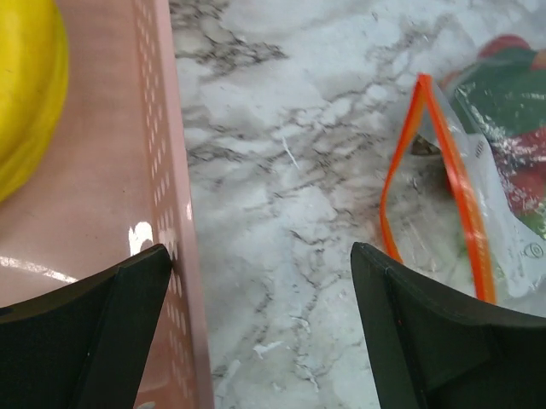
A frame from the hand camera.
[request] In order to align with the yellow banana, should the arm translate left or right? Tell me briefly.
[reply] Left, that's it.
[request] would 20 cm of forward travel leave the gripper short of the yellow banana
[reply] No.
